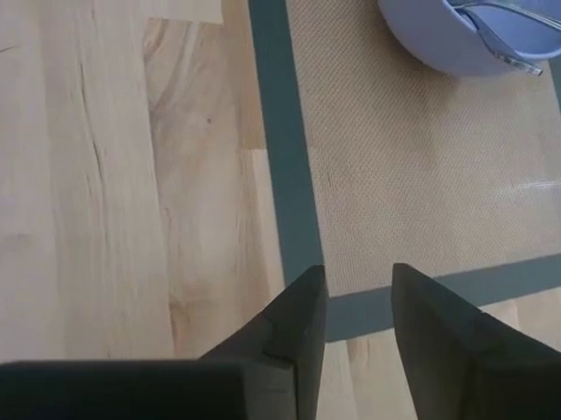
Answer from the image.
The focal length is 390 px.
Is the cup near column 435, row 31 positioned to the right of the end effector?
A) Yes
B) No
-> A
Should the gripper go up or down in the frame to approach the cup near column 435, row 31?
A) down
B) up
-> B
